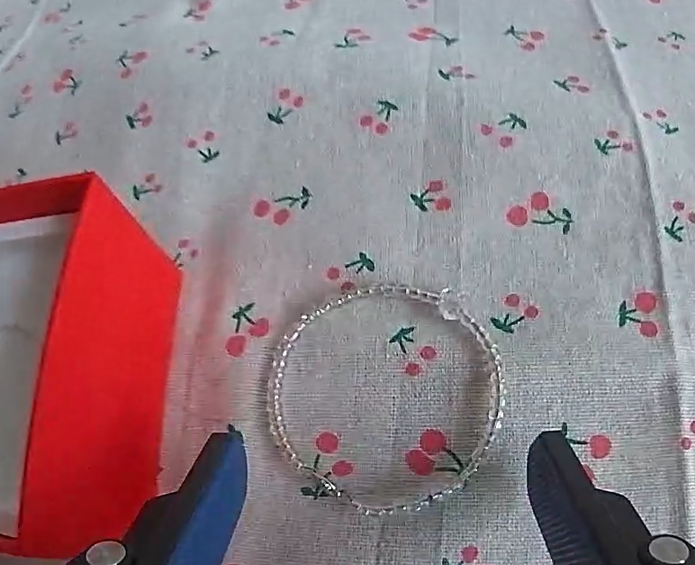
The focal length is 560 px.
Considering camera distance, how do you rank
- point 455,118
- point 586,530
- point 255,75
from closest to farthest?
1. point 586,530
2. point 455,118
3. point 255,75

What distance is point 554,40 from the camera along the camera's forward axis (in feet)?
0.610

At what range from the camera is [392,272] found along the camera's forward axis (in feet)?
0.517

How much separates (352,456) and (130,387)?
0.062 metres

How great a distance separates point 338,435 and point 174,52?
16.4cm

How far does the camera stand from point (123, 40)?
0.720ft

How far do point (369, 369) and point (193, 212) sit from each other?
0.273 feet

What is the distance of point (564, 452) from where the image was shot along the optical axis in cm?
9.9

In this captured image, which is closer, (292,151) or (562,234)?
(562,234)

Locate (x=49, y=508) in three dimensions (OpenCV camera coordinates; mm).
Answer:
(-66, 48, 101)

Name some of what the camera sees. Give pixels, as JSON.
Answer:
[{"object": "clear beaded bracelet", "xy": [390, 401]}]

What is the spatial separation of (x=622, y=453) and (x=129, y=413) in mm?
128

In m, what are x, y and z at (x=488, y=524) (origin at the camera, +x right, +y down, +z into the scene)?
(0.033, 0.058, 0.121)

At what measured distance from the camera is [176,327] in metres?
0.166

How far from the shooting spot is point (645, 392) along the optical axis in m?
0.126

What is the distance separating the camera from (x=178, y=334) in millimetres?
165

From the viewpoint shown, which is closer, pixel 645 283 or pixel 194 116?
pixel 645 283

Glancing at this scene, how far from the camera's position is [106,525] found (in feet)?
0.392
